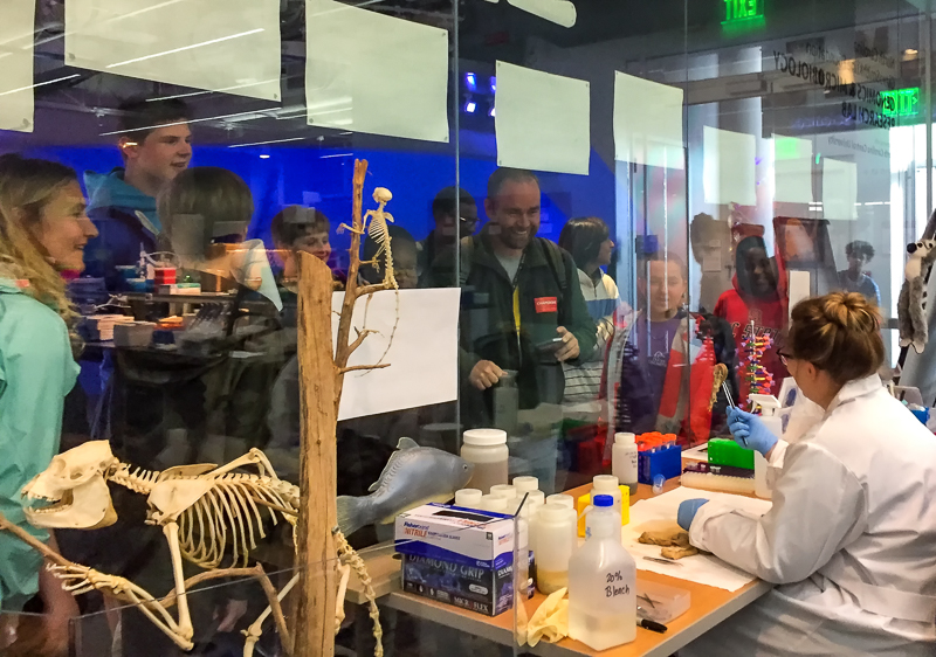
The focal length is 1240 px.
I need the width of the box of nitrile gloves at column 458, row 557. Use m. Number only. 0.21
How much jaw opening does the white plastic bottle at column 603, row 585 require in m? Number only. 0.11
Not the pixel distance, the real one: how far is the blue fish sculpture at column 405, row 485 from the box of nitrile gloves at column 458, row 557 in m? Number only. 0.27
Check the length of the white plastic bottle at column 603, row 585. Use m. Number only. 0.25
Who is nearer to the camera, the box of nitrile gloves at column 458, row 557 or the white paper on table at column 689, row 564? box of nitrile gloves
